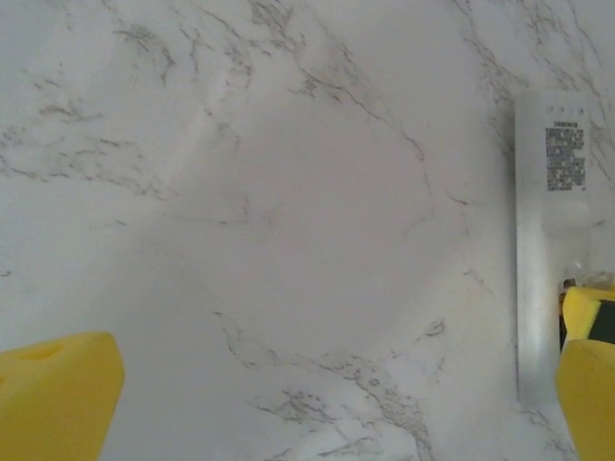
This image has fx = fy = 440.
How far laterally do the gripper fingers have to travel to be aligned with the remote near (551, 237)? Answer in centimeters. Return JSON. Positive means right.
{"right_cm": 11.8}

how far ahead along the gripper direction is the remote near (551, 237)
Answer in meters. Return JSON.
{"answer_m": 0.142}

